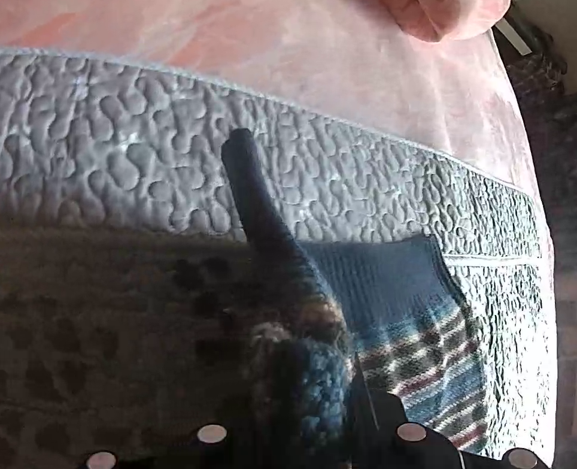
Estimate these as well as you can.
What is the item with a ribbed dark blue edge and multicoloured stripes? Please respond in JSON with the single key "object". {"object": "knitted garment"}
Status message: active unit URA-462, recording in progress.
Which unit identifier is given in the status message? URA-462
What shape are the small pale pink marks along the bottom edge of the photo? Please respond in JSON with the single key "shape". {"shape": "oval"}
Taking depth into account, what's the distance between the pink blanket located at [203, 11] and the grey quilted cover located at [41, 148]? 23 cm
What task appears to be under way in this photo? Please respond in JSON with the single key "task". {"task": "handling or folding a knitted garment on a bed"}
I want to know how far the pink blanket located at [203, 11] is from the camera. 34 cm
